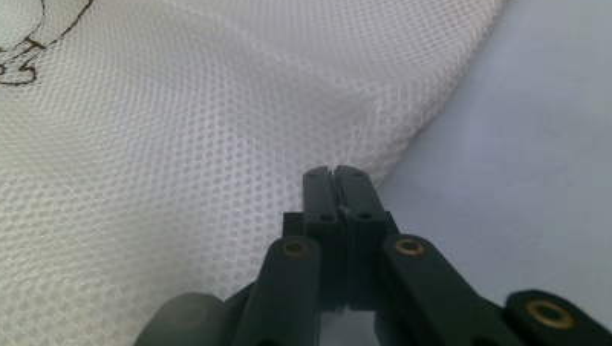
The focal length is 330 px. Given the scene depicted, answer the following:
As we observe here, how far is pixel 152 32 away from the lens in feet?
0.564

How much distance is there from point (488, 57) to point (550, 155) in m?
0.051

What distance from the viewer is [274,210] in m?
0.102

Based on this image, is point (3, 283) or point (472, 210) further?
point (472, 210)

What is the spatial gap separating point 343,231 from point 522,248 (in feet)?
0.245

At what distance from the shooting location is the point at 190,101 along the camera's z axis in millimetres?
140

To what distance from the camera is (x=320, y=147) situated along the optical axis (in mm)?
114

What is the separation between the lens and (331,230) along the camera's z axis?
0.075m

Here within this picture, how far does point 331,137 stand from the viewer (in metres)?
0.115

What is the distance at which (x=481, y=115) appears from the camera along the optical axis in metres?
0.137

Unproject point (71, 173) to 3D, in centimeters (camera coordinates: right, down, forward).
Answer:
(-8.7, 0.0, 12.2)

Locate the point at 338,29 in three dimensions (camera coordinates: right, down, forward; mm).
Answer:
(16, -71, 164)

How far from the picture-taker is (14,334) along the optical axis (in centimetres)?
8.8

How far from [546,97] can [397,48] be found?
6.5cm

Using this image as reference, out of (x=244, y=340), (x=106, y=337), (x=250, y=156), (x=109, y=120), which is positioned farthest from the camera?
(x=109, y=120)

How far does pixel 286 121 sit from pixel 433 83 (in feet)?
0.181

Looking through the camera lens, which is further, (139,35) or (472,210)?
(139,35)

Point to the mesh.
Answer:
(170,129)
